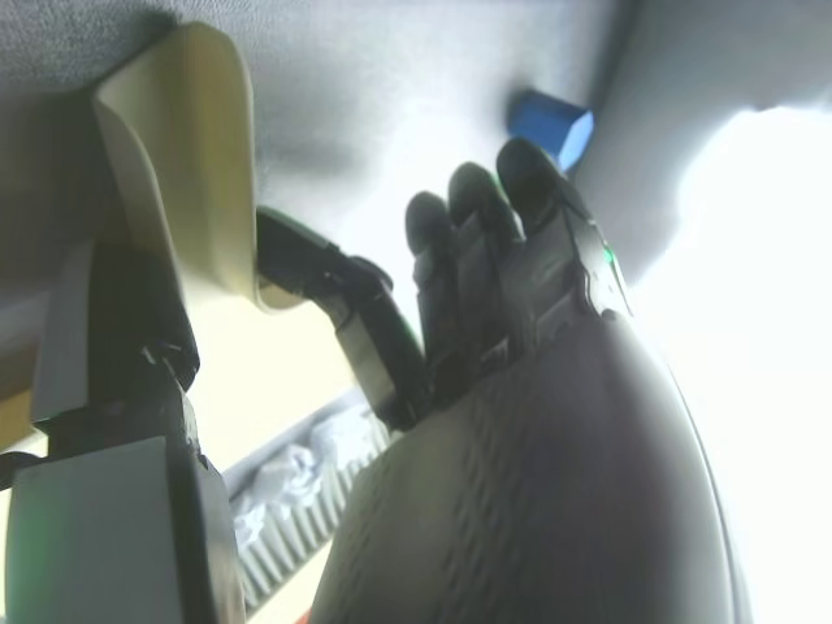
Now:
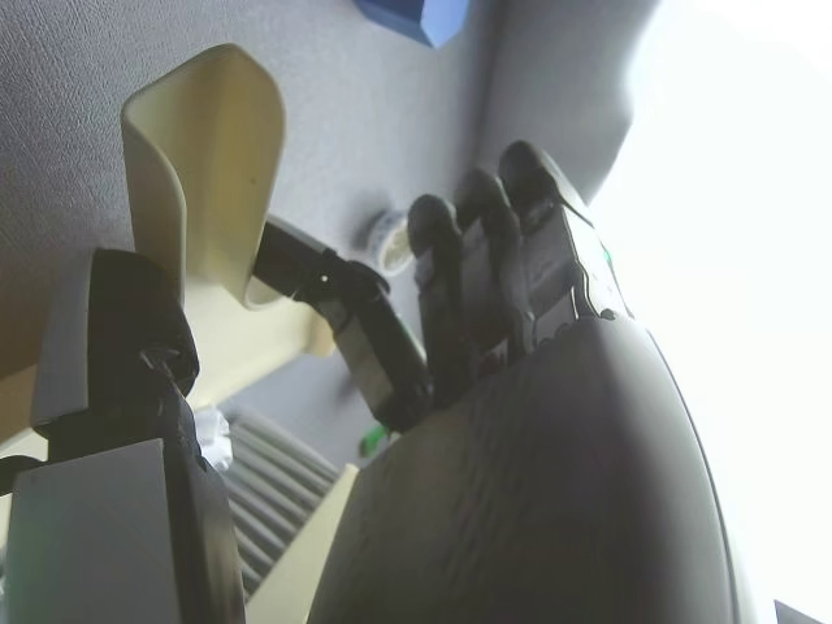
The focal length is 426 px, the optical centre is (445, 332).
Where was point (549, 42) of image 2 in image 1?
[624, 159]
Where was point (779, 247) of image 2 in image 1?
[807, 326]
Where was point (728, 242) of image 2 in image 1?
[764, 319]
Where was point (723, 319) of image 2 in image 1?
[759, 385]
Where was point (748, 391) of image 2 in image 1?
[781, 455]
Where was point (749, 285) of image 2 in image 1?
[782, 357]
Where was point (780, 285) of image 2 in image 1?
[809, 358]
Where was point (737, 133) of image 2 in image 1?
[772, 234]
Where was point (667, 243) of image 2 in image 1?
[710, 317]
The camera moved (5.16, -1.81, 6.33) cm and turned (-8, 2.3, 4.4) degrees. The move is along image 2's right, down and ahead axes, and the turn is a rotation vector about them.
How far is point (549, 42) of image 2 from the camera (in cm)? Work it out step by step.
Match in image 1: (624, 159)
Lens distortion: small
Corrected for the turn = (624, 159) rotated by (8, -2.3, -4.4) degrees = (599, 75)
Parallax in x = 599 - 549 = 50 px
Pixels from centre = 599 - 445 = 154 px
Depth = (focal length * move right - pixels from centre * move ahead) / parallax = (426 * 5.16 - 154 * 6.33) / 50 = (2198.16 - 974.82) / 50 = 1223.34 / 50 = 24.5 cm
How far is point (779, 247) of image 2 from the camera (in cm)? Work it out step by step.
Match in image 1: (807, 326)
Lens distortion: small
Corrected for the turn = (807, 326) rotated by (8, -2.3, -4.4) degrees = (780, 240)
Parallax in y = 240 - 247 = -7 px, too small to triangulate
Estimated depth ~ 28.8 cm
